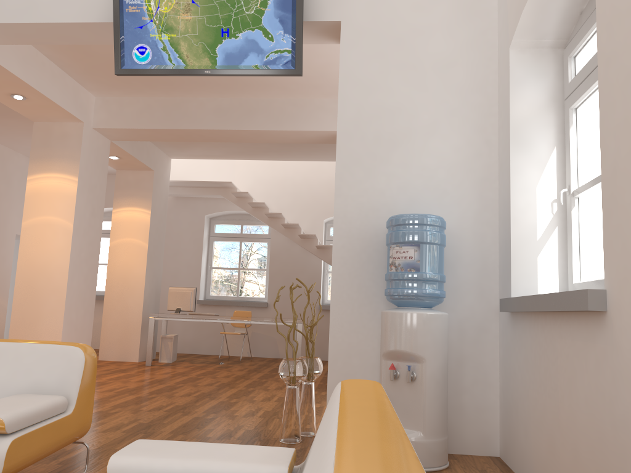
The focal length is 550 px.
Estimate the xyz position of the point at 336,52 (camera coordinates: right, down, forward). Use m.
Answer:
(0.21, -1.80, 5.35)

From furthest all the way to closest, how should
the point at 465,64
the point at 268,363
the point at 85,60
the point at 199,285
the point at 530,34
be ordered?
1. the point at 199,285
2. the point at 268,363
3. the point at 85,60
4. the point at 465,64
5. the point at 530,34

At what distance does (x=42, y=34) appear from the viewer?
440 cm

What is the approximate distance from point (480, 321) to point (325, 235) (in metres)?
7.08

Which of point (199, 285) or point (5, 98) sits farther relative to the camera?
point (199, 285)

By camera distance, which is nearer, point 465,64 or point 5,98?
point 465,64

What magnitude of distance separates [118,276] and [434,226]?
21.2ft

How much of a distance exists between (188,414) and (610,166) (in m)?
3.64

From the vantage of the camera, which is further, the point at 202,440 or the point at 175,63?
the point at 175,63

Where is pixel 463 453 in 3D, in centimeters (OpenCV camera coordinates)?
(95, 140, 352)

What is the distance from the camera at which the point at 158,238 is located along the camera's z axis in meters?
8.95

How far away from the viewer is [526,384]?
297 cm

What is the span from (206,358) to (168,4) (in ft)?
21.8

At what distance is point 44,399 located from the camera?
246cm

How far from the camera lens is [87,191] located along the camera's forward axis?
664cm

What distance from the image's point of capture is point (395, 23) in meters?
3.97

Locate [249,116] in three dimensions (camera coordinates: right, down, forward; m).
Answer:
(-0.79, -1.44, 6.56)

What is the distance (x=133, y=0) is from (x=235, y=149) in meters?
4.82

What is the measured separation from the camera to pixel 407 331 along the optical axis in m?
3.21

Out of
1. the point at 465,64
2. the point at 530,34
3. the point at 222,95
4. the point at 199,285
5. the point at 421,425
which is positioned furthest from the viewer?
the point at 199,285

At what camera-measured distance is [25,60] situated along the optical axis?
5.37 metres

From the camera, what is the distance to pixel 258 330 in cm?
1013

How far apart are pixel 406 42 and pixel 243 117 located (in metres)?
3.03
